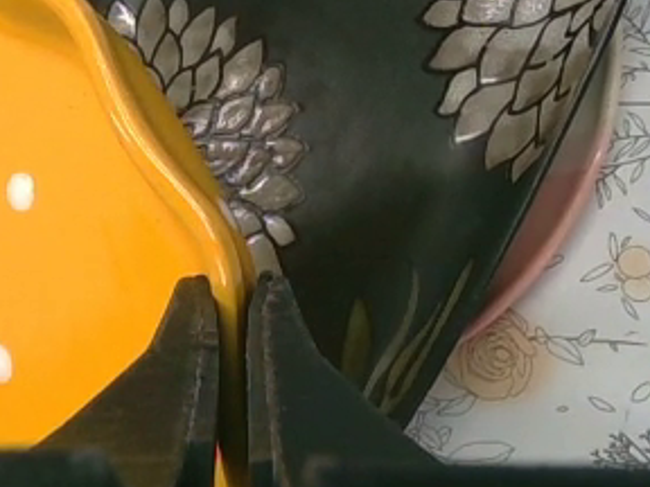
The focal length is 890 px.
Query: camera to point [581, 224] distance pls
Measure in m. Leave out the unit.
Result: 0.277
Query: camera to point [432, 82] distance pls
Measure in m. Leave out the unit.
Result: 0.279
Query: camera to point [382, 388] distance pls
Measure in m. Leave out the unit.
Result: 0.271
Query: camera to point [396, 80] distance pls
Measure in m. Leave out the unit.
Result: 0.285
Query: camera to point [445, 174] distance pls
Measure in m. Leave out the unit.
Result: 0.274
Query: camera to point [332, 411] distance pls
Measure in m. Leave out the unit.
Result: 0.090
